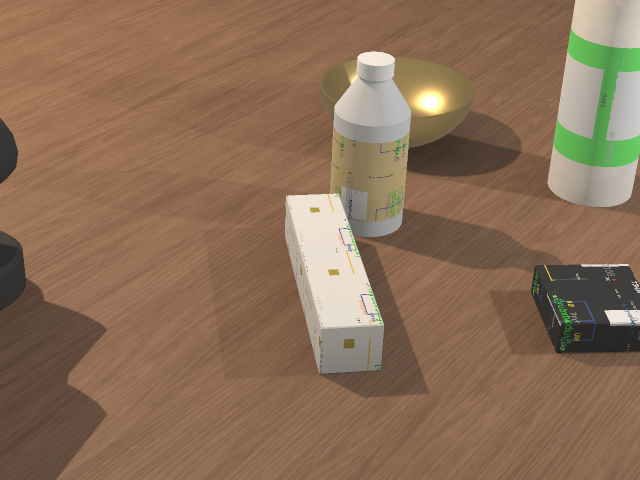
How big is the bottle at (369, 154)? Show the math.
Real size ≈ 15.4 cm
Edge pixels: (364, 236), (376, 52)
Size in the image = √((376 - 364)² + (236 - 52)²) = 184 px
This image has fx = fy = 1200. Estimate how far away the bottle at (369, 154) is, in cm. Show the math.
Depth = focal length × real size / size in the image = 1200 × 15.4 / 184 = 100.4 cm
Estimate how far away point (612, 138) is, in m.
1.03
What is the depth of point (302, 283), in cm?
90.3
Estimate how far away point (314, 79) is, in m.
1.29
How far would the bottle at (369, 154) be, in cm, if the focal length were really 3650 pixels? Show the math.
Depth = focal length × real size / size in the image = 3650 × 15.4 / 184 = 305.5 cm
